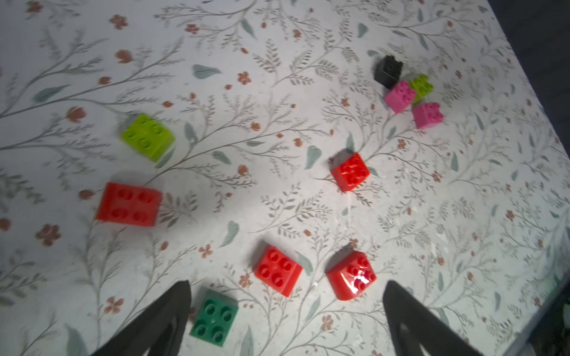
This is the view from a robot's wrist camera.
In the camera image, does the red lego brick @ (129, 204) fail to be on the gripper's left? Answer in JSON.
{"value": "no"}
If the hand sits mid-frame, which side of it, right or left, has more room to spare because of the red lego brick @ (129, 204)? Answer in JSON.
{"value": "right"}
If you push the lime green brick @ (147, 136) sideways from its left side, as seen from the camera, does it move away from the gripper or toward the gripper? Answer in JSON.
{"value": "toward the gripper"}
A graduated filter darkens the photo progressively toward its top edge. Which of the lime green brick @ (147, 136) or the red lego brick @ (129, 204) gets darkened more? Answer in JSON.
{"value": "the lime green brick"}
